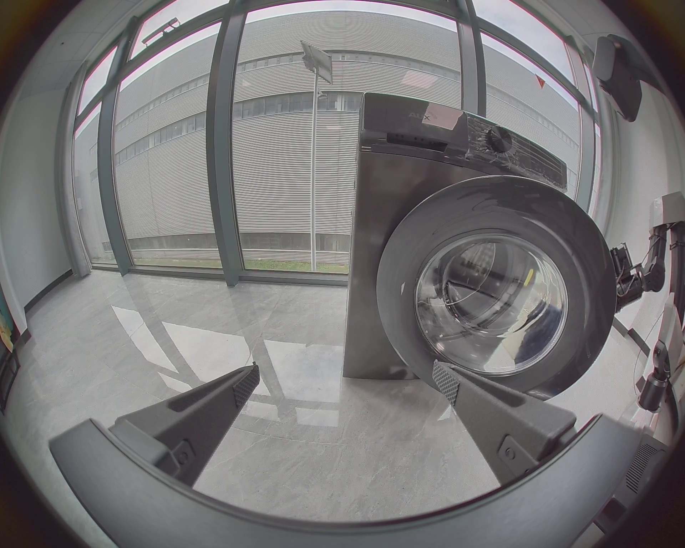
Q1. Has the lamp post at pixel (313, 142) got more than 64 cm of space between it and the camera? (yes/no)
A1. Yes.

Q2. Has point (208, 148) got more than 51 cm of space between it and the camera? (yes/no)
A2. Yes.

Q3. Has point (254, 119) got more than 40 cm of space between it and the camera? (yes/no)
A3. Yes.

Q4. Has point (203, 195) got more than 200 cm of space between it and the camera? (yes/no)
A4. No.

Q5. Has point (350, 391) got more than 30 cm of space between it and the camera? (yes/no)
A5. Yes.

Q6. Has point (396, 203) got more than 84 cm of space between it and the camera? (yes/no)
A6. No.

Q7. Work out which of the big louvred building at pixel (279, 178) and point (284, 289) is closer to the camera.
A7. I'd say the big louvred building at pixel (279, 178).

